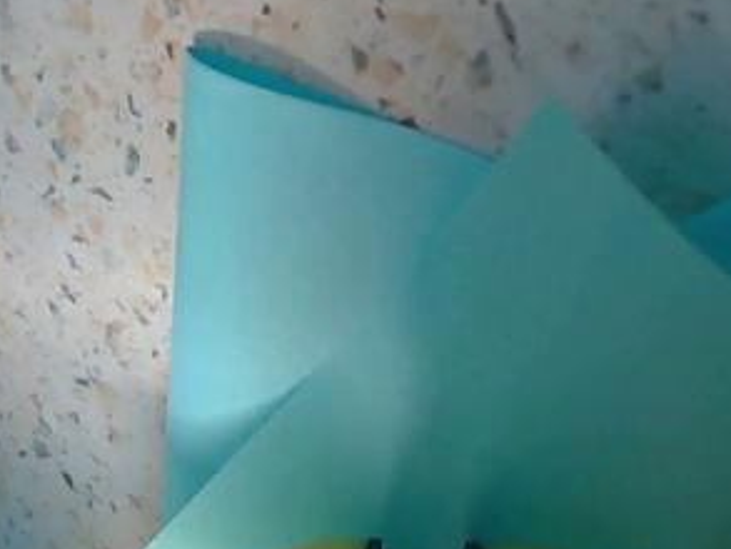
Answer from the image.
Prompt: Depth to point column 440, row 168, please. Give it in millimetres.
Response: around 77 millimetres

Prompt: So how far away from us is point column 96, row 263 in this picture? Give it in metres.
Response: around 0.111 metres

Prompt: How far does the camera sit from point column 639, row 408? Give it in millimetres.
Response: around 73 millimetres

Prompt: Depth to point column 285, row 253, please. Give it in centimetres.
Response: around 9.0 centimetres

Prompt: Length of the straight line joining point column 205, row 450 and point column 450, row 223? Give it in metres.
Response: around 0.045 metres

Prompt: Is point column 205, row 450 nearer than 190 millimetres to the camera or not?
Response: yep

